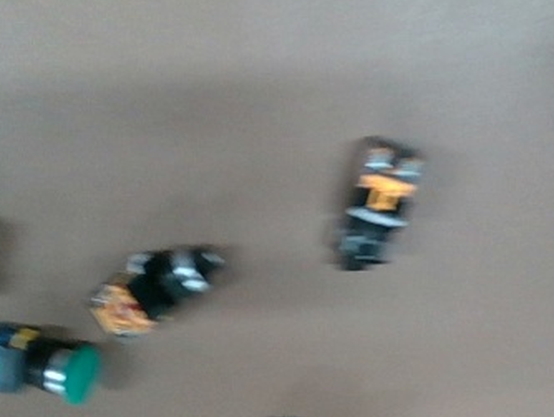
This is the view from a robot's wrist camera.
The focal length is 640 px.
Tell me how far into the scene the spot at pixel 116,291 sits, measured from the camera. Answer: 38.6 cm
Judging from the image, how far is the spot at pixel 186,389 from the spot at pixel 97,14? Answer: 23.4 cm
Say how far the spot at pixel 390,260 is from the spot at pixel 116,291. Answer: 16.5 cm
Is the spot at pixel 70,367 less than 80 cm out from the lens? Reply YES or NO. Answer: YES
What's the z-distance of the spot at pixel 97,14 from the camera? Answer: 37.6 cm
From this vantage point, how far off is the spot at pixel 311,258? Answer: 39.6 cm
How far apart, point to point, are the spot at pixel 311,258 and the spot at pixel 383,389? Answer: 10.3 cm
